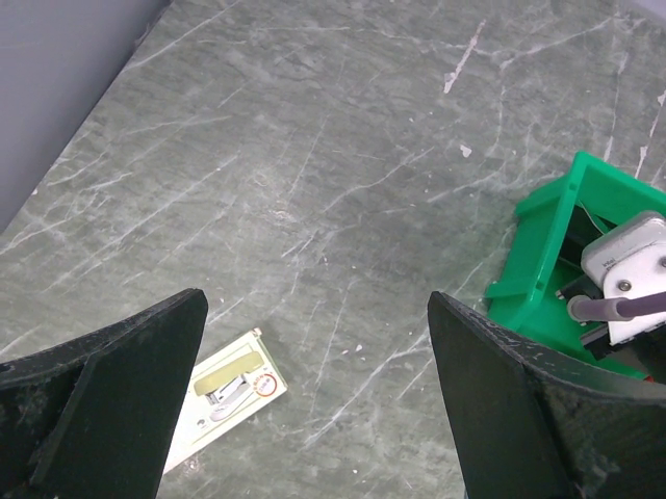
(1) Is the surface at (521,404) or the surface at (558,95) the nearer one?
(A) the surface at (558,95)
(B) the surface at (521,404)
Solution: B
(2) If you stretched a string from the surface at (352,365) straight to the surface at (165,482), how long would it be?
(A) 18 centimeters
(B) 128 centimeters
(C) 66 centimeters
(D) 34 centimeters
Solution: A
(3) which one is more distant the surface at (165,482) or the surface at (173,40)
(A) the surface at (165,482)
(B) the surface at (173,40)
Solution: B
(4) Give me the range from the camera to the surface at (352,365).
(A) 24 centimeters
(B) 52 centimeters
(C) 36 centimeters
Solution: C
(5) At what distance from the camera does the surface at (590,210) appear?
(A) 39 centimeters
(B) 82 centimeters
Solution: A
